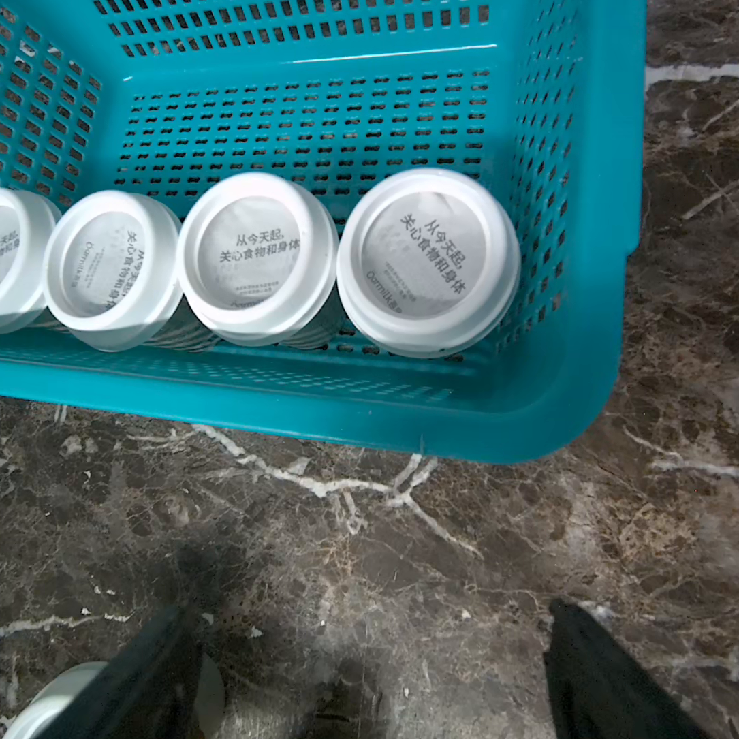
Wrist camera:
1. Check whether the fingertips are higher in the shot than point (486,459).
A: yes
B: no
B
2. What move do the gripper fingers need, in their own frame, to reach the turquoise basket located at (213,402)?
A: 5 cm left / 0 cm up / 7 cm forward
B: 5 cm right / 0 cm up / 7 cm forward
A
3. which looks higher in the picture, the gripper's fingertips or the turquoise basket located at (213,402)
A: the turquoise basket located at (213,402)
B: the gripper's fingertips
A
